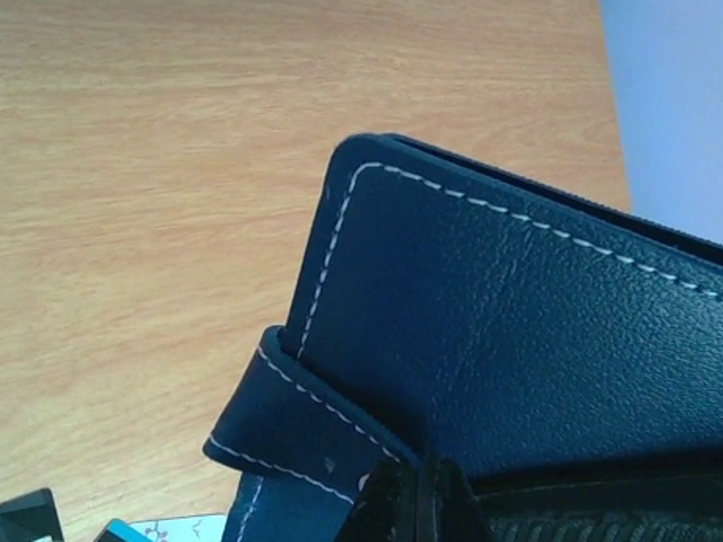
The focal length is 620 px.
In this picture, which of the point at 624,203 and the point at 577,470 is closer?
the point at 577,470

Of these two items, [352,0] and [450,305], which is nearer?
[450,305]

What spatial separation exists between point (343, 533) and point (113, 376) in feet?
0.96

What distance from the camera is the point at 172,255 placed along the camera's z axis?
1.152 feet

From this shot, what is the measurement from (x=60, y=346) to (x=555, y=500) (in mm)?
289

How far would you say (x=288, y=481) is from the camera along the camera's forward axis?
0.11 meters

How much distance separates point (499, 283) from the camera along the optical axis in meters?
0.08

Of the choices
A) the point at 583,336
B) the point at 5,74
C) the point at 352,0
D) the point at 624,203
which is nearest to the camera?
the point at 583,336

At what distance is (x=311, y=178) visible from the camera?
0.40m

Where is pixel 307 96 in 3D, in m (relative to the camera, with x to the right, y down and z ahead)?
(-0.034, -0.113, 0.404)

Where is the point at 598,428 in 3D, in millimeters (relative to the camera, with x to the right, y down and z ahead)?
(36, 24, 89)

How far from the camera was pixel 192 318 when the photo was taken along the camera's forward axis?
1.168 ft

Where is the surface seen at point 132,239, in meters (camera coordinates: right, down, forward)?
(-0.122, -0.017, 0.341)

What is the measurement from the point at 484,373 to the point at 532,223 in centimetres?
2.4

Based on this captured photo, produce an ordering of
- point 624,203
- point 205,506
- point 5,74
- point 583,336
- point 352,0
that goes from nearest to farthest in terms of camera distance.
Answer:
1. point 583,336
2. point 5,74
3. point 205,506
4. point 352,0
5. point 624,203

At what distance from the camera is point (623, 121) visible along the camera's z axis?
2.088 ft

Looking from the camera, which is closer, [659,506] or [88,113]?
[659,506]

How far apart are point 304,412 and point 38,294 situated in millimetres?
262

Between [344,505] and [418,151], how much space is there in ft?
0.21

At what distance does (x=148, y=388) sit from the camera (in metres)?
0.34

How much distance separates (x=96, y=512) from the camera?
32.3 cm

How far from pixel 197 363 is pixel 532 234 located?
30.4 centimetres

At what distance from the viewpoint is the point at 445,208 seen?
80mm
